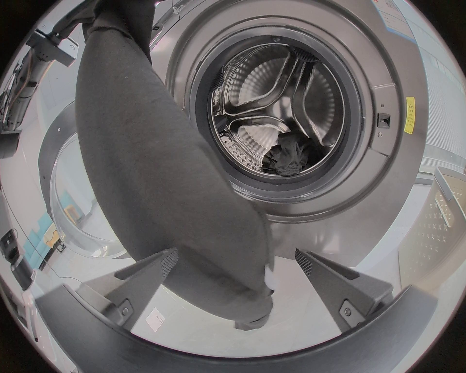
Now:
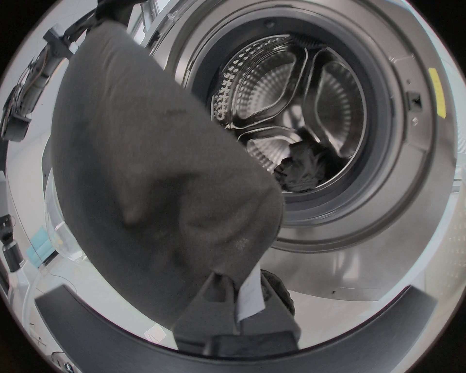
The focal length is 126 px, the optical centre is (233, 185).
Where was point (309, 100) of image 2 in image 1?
[298, 95]
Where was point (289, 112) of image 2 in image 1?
[279, 103]
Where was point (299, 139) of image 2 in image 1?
[287, 129]
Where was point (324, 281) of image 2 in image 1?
[308, 247]
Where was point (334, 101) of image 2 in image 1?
[321, 93]
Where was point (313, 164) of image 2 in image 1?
[299, 154]
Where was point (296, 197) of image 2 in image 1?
[284, 180]
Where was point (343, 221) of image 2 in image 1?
[320, 199]
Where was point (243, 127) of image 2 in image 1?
[234, 114]
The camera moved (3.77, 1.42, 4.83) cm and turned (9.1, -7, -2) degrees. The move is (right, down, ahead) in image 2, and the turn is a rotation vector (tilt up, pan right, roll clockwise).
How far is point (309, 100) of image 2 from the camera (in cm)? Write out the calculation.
In image 1: (298, 95)
Lens distortion: too large to triangulate
Depth by eye ≈ 29.1 cm
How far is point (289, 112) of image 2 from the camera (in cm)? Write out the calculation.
In image 1: (279, 103)
Lens distortion: too large to triangulate
Depth by eye ≈ 34.2 cm
